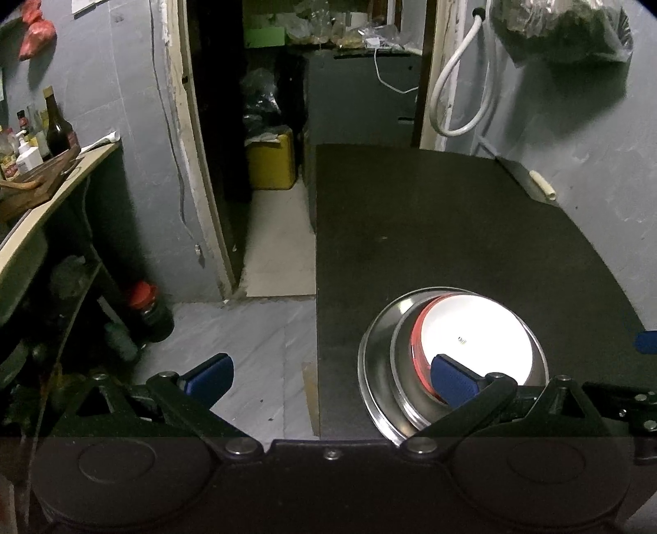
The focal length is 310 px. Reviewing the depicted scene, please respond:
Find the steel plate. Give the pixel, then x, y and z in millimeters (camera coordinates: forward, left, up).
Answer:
[373, 369], at (216, -31, -64)

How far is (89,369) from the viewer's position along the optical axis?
31.83 inches

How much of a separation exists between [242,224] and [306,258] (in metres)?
0.44

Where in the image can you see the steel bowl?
[400, 369]

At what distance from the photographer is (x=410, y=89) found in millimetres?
1007

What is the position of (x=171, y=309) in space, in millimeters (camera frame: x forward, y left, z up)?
(1215, 706, -117)

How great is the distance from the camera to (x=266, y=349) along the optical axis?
110.8 centimetres

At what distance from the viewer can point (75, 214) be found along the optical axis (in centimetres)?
69.5

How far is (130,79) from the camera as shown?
1.858 feet

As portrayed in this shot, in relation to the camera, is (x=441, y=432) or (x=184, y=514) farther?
(x=441, y=432)

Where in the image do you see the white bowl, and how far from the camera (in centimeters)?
(476, 336), 18.9 centimeters

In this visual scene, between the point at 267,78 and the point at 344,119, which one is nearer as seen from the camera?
the point at 344,119

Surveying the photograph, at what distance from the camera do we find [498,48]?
1.758ft

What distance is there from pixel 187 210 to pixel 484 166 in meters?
0.88

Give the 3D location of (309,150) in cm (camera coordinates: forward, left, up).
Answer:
(122.5, 9.3, 56.7)

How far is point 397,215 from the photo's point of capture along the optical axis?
16.02 inches

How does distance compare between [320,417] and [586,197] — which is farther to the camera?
[586,197]

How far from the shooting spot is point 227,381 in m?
0.13

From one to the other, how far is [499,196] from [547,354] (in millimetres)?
322

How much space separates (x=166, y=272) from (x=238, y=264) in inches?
12.81
